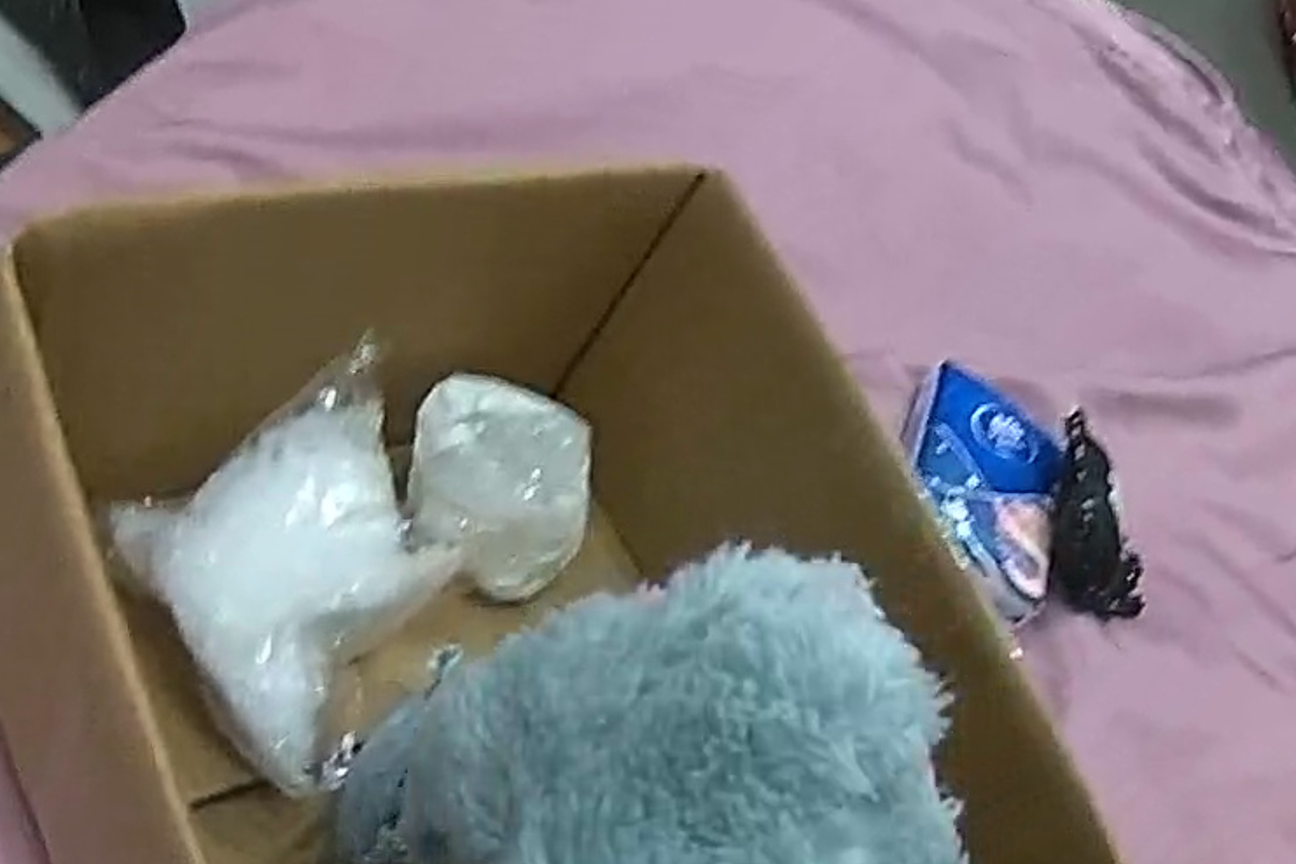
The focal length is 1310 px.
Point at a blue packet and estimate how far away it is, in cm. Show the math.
Location: (990, 464)
Endpoints: (934, 367), (1048, 564)
Size in the image = sqrt((1048 - 934)^2 + (564 - 367)^2) = 228 px
True size ≈ 7.2 cm
Depth = focal length * true size / size in the image = 1310 * 7.2 / 228 = 41.4 cm
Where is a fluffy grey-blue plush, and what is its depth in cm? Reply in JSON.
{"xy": [689, 787], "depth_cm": 13.7}
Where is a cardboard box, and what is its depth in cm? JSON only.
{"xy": [135, 338], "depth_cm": 22.4}
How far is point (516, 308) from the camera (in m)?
0.289
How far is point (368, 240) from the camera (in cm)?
24.0
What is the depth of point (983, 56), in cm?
51.9
